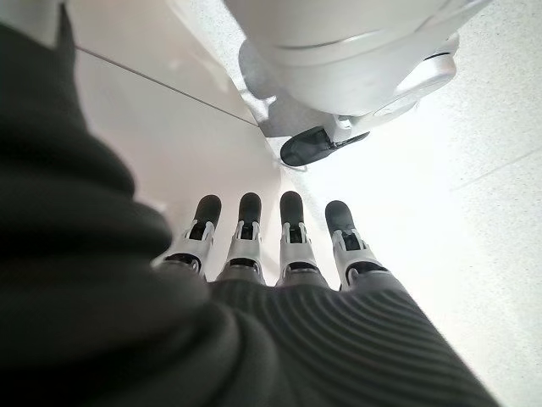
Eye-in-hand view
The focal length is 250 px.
**Question:** distance camera the point at [534, 118]
Give it in metres.
**Answer:** about 0.429 m

**Question:** the depth at the point at [434, 126] (metres)?
**Answer:** about 0.470 m

**Question:** Range to the point at [392, 259] (metres)?
**Answer:** about 0.509 m

**Question:** What's the depth of the point at [238, 70] in this frame (metres)?
**Answer:** about 0.527 m

